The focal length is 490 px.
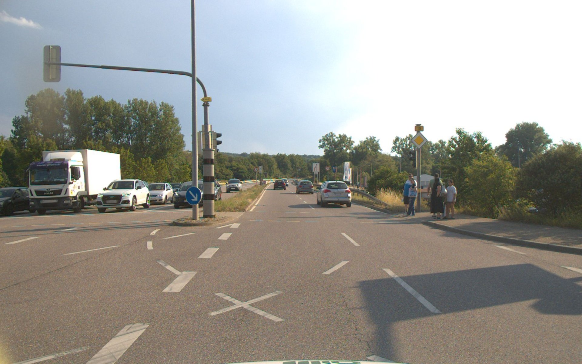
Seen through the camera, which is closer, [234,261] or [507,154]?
[234,261]

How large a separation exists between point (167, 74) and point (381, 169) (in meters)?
28.1

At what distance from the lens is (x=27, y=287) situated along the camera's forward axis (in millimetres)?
6828

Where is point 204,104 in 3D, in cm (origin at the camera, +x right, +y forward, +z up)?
(-349, 1867, 271)

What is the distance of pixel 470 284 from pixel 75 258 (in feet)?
23.4

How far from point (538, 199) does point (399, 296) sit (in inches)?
465

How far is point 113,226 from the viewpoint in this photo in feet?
54.8

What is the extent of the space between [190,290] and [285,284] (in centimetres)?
137

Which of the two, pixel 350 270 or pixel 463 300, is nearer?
pixel 463 300

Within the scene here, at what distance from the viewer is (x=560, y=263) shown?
930 centimetres

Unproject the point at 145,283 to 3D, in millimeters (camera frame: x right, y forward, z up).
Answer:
(-2224, 7235, -1470)

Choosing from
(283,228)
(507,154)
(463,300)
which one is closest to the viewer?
(463,300)

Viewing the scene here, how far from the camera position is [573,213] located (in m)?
16.2

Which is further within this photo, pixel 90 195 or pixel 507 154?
pixel 90 195

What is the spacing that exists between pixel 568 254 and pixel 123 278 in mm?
9016

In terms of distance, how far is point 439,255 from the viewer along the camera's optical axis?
10152mm

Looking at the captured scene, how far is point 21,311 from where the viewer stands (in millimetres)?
5595

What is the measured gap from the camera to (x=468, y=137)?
26.7 m

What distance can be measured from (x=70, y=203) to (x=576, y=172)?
23536 mm

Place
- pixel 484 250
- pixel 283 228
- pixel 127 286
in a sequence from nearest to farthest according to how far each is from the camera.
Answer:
pixel 127 286, pixel 484 250, pixel 283 228

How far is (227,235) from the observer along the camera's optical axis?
1338cm

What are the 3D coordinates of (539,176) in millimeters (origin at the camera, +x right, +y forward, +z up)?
(7879, 15847, 80)

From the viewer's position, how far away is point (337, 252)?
10.5m
